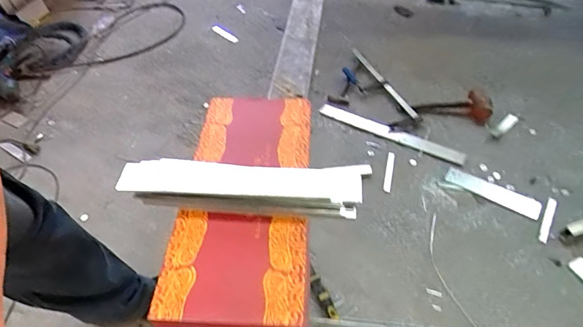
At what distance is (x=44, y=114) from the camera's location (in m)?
1.402

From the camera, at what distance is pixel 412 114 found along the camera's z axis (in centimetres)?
133.7

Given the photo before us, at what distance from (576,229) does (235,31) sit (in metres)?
1.439

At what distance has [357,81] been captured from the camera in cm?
147.7

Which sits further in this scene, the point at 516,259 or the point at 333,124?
the point at 333,124

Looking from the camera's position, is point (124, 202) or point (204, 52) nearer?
point (124, 202)

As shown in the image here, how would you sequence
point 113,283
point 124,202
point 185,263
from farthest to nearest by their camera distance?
point 124,202 → point 113,283 → point 185,263

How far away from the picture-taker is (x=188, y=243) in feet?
1.417

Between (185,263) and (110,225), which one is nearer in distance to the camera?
(185,263)

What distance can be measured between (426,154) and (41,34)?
5.452 feet

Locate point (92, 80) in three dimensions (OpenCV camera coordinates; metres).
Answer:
(-0.796, -0.331, 1.564)

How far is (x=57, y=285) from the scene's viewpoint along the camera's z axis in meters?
0.692

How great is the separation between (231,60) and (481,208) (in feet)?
3.478

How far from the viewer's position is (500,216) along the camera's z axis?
1.085 m

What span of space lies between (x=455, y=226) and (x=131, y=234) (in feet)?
2.909

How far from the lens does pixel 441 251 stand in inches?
40.34

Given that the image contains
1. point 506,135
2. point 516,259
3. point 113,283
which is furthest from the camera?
point 506,135

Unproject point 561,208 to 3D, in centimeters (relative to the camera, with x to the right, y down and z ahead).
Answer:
(76.3, 12.7, 110.6)

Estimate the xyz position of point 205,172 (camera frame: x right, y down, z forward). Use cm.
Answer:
(-10.5, 1.1, 47.8)

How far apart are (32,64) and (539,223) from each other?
1856 mm

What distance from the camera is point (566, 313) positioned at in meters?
0.861

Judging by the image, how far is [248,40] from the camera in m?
1.679

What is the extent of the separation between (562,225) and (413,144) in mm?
460
